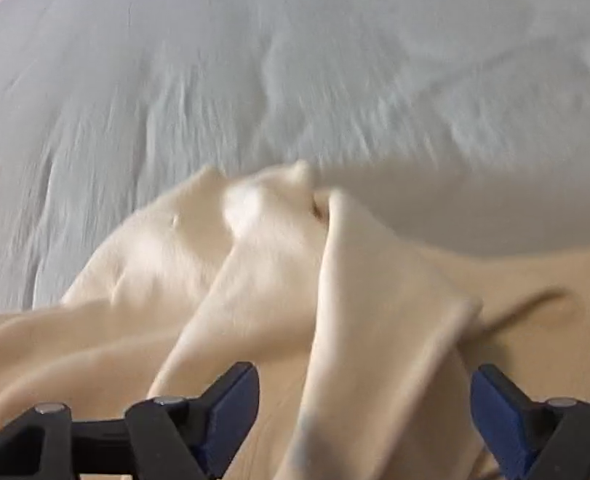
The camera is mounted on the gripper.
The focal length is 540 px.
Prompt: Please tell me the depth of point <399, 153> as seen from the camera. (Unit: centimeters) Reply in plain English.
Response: Seen from the camera, point <399, 153> lies at a depth of 34.5 cm.

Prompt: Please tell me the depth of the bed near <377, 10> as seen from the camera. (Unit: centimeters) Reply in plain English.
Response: Seen from the camera, the bed near <377, 10> lies at a depth of 44.8 cm.

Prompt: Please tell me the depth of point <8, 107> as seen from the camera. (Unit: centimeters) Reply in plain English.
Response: Seen from the camera, point <8, 107> lies at a depth of 63.6 cm.

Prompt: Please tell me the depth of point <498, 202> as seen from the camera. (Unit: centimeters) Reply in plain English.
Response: Seen from the camera, point <498, 202> lies at a depth of 29.7 cm.

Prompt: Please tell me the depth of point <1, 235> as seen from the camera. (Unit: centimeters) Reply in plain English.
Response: Seen from the camera, point <1, 235> lies at a depth of 47.0 cm.

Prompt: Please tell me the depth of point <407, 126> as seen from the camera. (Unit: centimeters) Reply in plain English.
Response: Seen from the camera, point <407, 126> lies at a depth of 35.6 cm.

